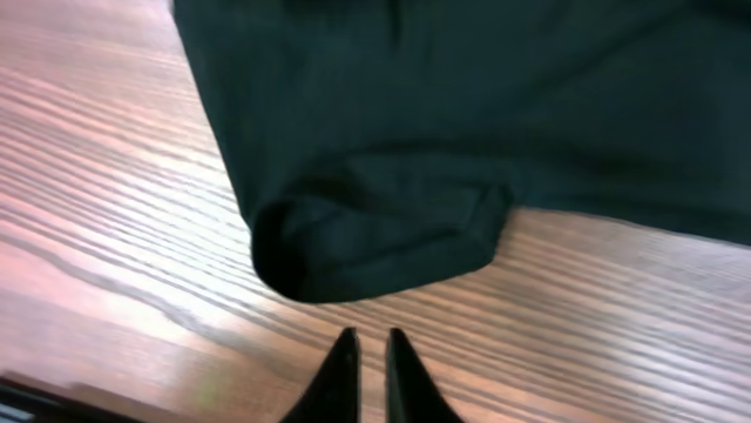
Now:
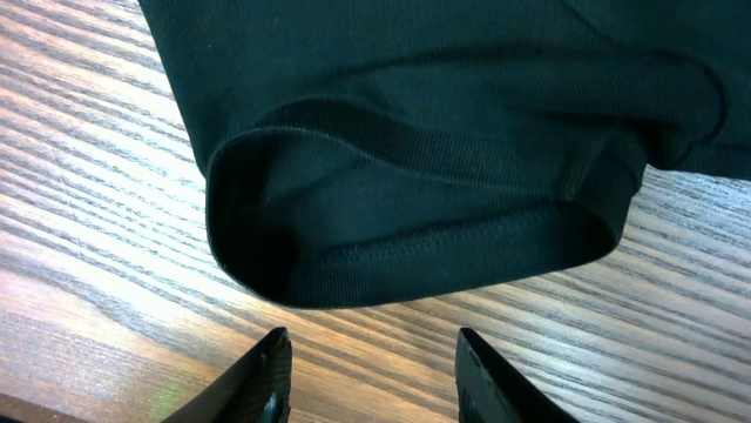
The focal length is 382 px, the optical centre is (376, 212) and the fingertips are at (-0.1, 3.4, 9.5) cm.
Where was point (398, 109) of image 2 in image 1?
[361, 180]
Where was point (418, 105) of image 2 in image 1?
[373, 176]
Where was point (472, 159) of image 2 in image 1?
[404, 206]
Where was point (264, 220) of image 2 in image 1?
[283, 248]
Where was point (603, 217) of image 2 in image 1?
[483, 243]
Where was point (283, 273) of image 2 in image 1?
[298, 283]
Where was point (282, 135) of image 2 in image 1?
[295, 199]
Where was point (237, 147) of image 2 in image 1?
[267, 205]
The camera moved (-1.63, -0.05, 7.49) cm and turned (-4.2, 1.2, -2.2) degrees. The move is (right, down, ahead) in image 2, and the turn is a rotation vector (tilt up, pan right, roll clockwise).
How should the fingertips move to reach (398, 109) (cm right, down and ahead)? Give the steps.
Same point in image 1: (361, 180)
Lens distortion: small
Without the rotation = (361, 180) rotated by (4.2, -1.2, 2.2) degrees = (355, 151)
Disparity in x = 355 - 398 = -43 px
Pixels from centre = 355 - 376 = -21 px
Depth = (focal length × move right - pixels from centre × move ahead) / disparity = (382 × (-1.63) - (-21) × 7.49) / (-43) = (-622.66 - (-157.29)) / (-43) = -465.37 / (-43) = 10.8 cm
Right of the camera = (x - centre x) × depth / focal length = (398 - 376) × 10.8 / 382 = 0.6 cm
Down from the camera = (y - centre y) × depth / focal length = (109 - 212) × 10.8 / 382 = -2.9 cm
From the fingertips = (right, down, depth) - fingertips = (0.6, -2.9, 10.8) - (-0.1, 3.4, 9.5) = (0.7, -6.3, 1.3) cm
If I closed now, would that point be between the fingertips? no
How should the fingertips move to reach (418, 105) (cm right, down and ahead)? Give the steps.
Same point in image 1: (373, 176)
Lens distortion: small
Without the rotation = (373, 176) rotated by (4.2, -1.2, 2.2) degrees = (367, 147)
Disparity in x = 367 - 418 = -51 px
Pixels from centre = 367 - 376 = -9 px
Depth = (focal length × move right - pixels from centre × move ahead) / disparity = (382 × (-1.63) - (-9) × 7.49) / (-51) = (-622.66 - (-67.41)) / (-51) = -555.25 / (-51) = 10.9 cm
Right of the camera = (x - centre x) × depth / focal length = (418 - 376) × 10.9 / 382 = 1.2 cm
Down from the camera = (y - centre y) × depth / focal length = (105 - 212) × 10.9 / 382 = -3.1 cm
From the fingertips = (right, down, depth) - fingertips = (1.2, -3.1, 10.9) - (-0.1, 3.4, 9.5) = (1.3, -6.5, 1.4) cm
If I closed now, would that point be between the fingertips? no
